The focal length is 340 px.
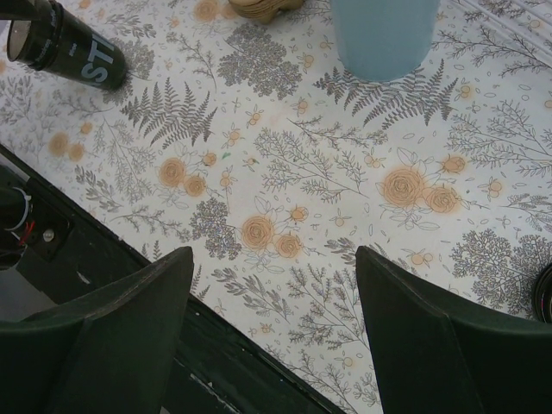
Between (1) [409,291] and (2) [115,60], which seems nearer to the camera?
(1) [409,291]

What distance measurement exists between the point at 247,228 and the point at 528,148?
0.308 meters

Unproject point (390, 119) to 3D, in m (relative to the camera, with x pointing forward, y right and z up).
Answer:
(0.379, 0.128, 0.102)

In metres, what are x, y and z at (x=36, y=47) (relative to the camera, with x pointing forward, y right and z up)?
(0.385, -0.276, 0.187)

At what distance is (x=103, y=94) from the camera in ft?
1.667

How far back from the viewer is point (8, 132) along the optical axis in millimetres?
559

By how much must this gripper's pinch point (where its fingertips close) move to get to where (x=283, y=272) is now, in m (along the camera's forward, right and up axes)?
(0.240, 0.009, -0.051)

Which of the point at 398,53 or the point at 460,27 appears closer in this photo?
the point at 398,53

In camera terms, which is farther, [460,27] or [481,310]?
[460,27]

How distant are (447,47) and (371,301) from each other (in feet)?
1.189

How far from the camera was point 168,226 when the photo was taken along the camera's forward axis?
1.450ft

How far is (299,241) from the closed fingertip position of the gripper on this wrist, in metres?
0.242

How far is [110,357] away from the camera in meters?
0.077

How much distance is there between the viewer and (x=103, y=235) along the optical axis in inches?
18.58

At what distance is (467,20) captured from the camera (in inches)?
14.58

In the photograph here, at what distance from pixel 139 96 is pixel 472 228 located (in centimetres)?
46.1

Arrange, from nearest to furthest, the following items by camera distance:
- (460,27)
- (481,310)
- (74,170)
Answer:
(481,310) < (460,27) < (74,170)

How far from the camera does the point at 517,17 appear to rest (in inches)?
14.01

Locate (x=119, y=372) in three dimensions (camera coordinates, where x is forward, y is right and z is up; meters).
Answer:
(0.081, -0.038, -0.039)

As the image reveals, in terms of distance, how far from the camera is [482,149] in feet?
1.138

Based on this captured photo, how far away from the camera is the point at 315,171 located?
395 mm

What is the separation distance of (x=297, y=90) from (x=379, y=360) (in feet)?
1.186

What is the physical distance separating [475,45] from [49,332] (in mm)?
446

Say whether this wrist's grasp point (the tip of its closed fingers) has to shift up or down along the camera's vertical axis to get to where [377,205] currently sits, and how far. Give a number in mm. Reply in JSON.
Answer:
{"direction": "up", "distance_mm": 25}

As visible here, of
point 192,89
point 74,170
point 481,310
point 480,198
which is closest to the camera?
point 481,310

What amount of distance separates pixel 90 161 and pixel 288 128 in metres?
0.303

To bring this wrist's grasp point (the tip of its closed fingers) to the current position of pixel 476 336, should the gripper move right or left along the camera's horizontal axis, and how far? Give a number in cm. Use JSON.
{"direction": "right", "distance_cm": 3.7}
